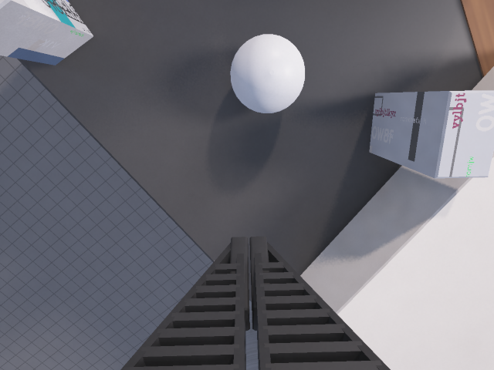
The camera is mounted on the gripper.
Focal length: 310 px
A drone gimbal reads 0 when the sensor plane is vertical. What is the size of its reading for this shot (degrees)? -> 74
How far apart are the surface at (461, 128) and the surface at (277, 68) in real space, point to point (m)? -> 0.083
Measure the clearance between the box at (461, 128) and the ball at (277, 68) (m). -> 0.049
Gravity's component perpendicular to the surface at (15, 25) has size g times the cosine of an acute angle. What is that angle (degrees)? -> 90
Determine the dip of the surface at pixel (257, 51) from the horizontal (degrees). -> 38
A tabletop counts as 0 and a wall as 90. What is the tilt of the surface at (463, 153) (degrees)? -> 0
